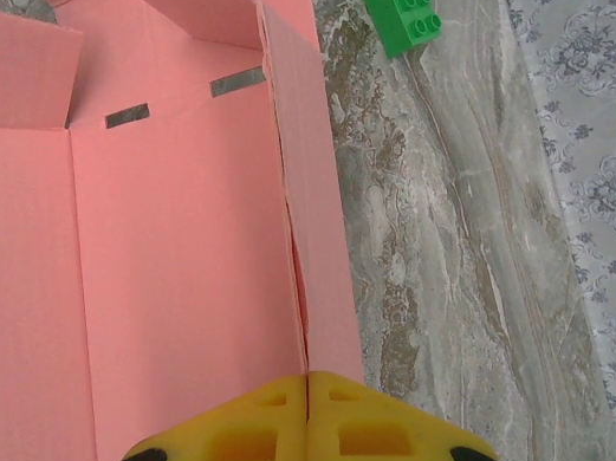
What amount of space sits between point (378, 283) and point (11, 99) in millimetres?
183

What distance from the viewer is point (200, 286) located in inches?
5.62

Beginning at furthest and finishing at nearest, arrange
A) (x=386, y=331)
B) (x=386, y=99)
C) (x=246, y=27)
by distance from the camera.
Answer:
1. (x=386, y=99)
2. (x=386, y=331)
3. (x=246, y=27)

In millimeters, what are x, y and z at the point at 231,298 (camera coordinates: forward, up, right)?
(139, -20, -23)

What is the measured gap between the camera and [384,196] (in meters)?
0.259

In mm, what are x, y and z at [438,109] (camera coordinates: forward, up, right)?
(297, 78, 84)

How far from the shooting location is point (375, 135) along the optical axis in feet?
0.855

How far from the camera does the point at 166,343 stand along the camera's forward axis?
145 mm

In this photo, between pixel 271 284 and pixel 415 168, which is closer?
pixel 271 284

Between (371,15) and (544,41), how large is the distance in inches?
7.84

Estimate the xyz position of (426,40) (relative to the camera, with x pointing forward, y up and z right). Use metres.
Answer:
(0.270, 0.112, 0.070)

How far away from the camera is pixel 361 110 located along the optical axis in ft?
0.843

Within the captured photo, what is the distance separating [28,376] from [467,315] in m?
0.236

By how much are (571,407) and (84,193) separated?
0.359 metres

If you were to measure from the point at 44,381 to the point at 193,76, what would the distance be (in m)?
0.106

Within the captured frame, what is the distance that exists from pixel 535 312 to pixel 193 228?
0.279m

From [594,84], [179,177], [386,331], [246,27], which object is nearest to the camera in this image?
[246,27]

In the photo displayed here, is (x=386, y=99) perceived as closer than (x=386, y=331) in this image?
No

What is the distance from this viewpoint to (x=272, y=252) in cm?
13.6

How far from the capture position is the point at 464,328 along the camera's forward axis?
0.284 m

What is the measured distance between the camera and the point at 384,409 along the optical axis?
7.6cm

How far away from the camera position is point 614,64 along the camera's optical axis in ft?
1.148

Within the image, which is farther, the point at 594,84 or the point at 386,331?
the point at 594,84
